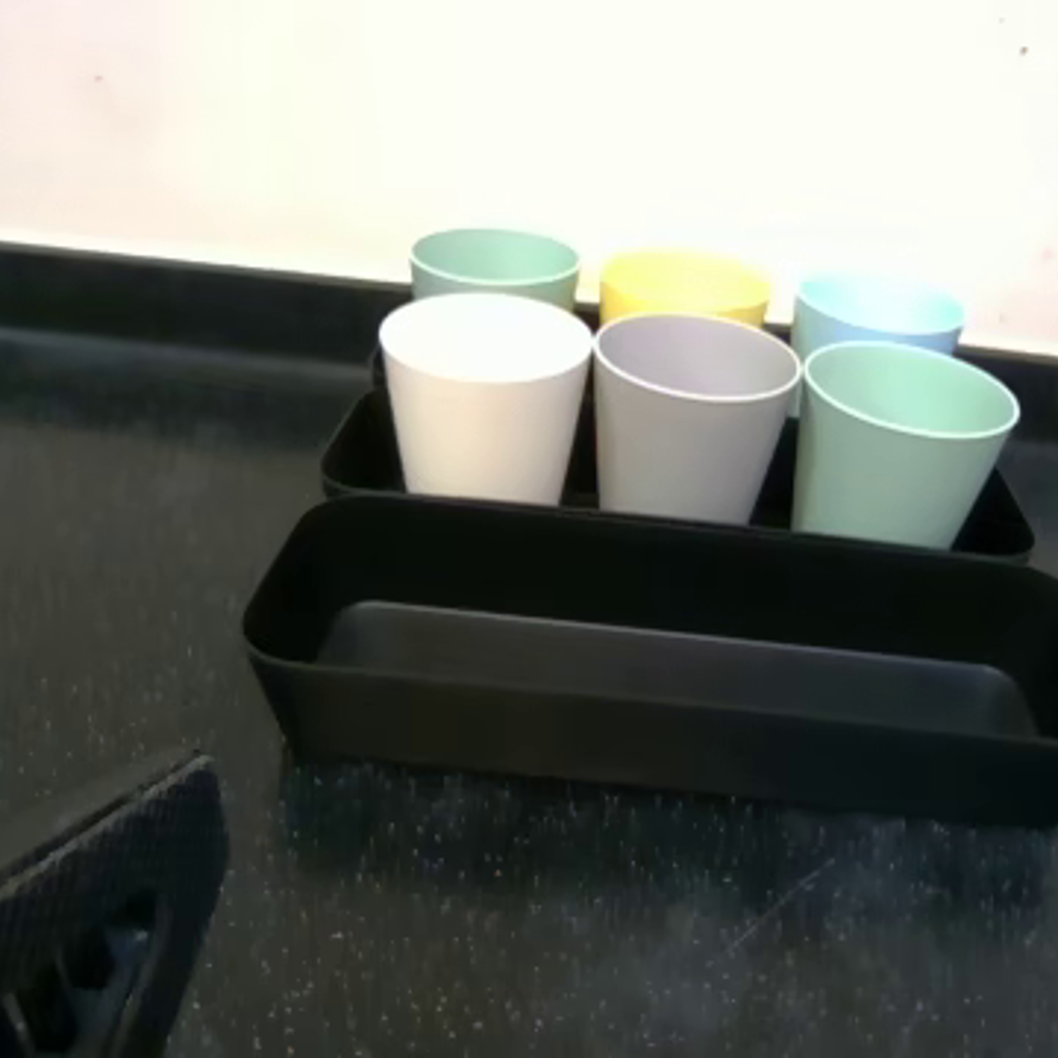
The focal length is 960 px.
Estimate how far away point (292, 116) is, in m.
0.47
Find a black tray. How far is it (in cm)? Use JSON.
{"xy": [545, 642], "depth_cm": 34.1}
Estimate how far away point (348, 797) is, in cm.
27.9
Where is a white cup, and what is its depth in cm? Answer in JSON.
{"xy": [486, 351], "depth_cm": 36.5}
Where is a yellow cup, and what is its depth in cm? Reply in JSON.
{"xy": [656, 280], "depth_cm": 46.0}
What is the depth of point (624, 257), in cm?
45.7
